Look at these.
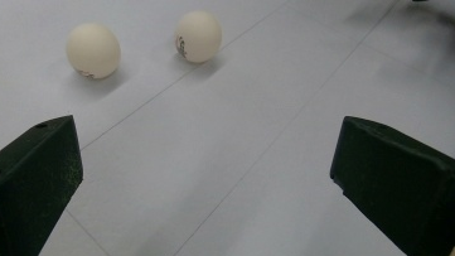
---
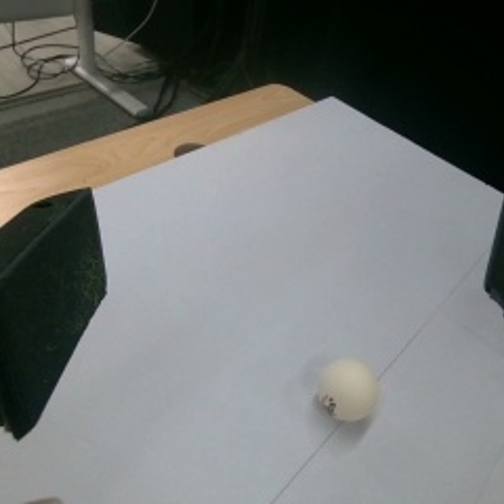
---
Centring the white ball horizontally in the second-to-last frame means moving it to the right.
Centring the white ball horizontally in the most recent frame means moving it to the left.
